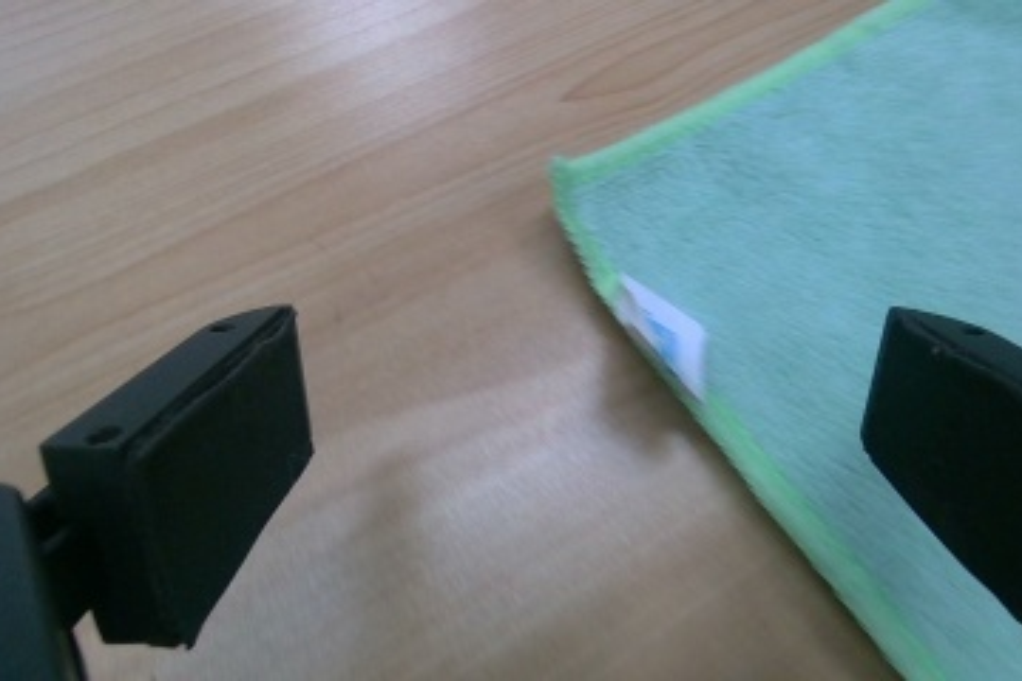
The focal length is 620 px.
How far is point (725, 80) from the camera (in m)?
0.172
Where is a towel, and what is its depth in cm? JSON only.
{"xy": [912, 174], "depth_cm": 15.7}
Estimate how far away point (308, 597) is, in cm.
11.5
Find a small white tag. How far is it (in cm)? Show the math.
Location: (662, 330)
Opposite edges: (622, 289), (702, 365)
Span in pixels = √((702 - 622)² + (365 - 289)²) = 110 px
Physical span ≈ 2.5 cm
Depth = focal length × physical span / span in pixels = 620 × 2.5 / 110 = 14.1 cm
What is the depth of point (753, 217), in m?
0.152
